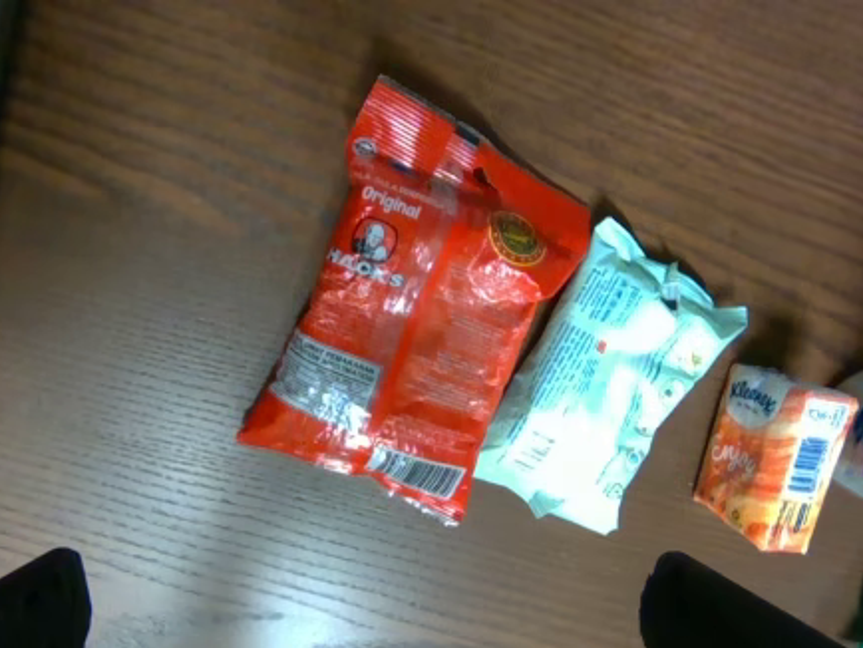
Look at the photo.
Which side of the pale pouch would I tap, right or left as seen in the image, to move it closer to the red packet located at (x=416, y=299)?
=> Right
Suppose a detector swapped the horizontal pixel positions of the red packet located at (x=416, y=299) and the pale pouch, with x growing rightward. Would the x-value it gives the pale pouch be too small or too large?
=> Too small
